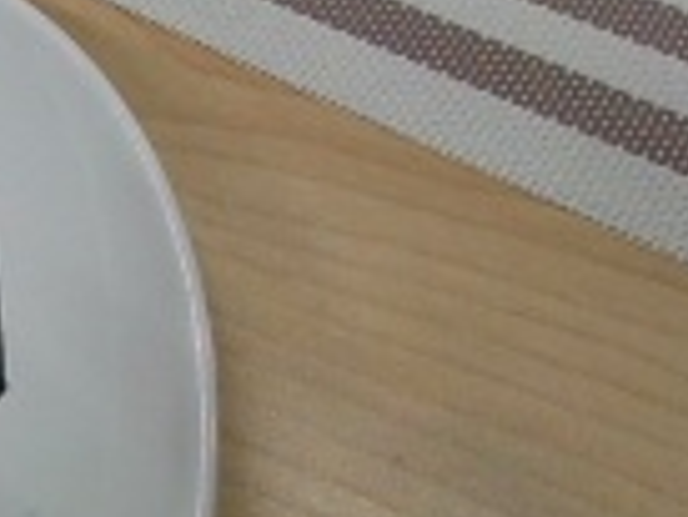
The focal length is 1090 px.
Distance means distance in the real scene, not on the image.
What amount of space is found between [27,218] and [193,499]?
0.052m

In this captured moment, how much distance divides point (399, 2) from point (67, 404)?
0.094m

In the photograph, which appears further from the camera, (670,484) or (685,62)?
(685,62)

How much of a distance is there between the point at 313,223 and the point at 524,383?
0.040 meters

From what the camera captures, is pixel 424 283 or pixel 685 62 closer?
pixel 424 283

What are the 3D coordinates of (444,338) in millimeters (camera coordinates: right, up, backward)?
(14, -11, -158)

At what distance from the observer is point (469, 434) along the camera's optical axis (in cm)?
15.0

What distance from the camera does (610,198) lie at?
0.554 ft

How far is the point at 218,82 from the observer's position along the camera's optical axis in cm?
18.4

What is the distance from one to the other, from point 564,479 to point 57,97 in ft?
0.286

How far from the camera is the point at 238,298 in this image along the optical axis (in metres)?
0.162

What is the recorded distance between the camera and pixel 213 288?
0.163 meters

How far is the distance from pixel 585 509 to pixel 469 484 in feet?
0.049

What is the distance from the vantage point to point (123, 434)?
13.5 centimetres

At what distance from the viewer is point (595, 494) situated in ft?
0.478

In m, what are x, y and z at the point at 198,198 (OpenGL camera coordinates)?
(-0.023, 0.010, -0.172)

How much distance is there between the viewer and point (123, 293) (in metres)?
0.142

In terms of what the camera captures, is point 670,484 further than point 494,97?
No

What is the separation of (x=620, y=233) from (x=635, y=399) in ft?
0.088

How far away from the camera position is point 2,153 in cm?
15.8

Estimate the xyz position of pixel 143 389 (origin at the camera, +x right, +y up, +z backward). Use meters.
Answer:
(-0.024, -0.016, -0.135)
